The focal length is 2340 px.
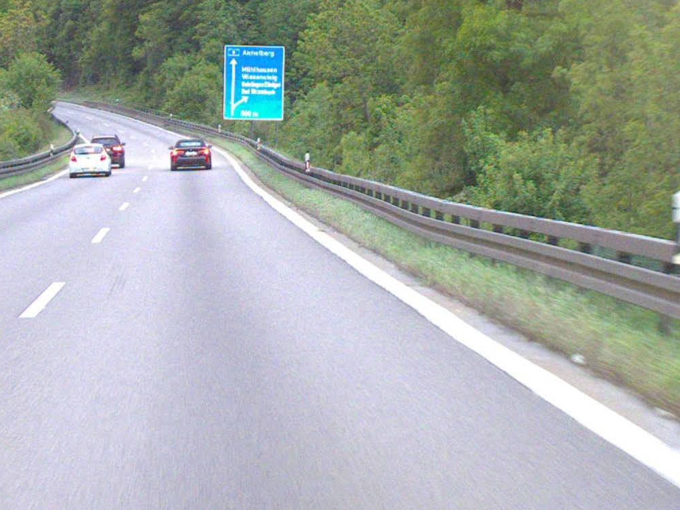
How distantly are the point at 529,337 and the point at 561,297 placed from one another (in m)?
0.67

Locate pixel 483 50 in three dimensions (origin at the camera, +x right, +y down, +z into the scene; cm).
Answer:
(456, -650, 7472)

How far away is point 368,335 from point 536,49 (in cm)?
5432

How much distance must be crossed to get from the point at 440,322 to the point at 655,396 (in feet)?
21.2

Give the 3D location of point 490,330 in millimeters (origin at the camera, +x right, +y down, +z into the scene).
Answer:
(1362, 680, 21401)

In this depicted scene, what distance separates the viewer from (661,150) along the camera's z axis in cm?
4640

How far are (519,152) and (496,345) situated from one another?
49723mm

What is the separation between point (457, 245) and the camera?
1245 inches

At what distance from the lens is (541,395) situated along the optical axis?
15.6 metres

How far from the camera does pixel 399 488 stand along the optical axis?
11.1 m

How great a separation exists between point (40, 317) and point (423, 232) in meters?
14.8

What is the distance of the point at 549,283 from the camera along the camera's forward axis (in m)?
22.7

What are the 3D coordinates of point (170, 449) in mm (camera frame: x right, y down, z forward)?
(-905, 1037, 12524)

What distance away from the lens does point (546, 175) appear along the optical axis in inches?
2551

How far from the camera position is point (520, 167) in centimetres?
6920

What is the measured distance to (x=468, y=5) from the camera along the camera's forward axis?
7721 centimetres

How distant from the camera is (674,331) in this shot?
62.2 feet
